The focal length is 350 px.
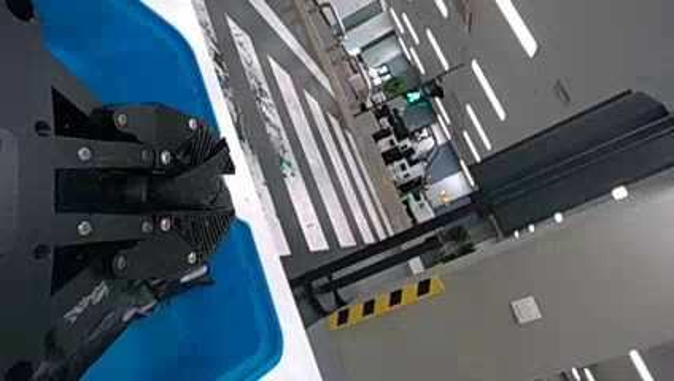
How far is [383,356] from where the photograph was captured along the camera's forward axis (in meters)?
2.13

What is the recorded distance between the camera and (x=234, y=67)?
2546 mm

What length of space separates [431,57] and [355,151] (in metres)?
2.97

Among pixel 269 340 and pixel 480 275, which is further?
pixel 480 275

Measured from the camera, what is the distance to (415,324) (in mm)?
2101

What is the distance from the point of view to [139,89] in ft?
1.06

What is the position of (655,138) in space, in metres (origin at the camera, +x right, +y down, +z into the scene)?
(1.154, -0.185, 1.263)

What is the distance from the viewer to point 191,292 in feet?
0.89

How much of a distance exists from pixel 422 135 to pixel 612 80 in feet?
16.79

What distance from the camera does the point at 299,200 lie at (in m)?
2.75

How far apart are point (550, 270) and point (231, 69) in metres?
2.52

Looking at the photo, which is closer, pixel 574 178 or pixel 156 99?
pixel 156 99

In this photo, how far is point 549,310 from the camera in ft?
6.23

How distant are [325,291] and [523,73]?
404.8 cm

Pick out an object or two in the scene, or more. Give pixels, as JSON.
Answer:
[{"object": "dark packet", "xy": [182, 188]}]

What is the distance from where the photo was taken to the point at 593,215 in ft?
6.47

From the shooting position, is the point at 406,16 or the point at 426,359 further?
the point at 406,16

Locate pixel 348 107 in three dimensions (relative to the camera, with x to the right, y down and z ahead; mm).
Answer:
(135, -1714, 7226)
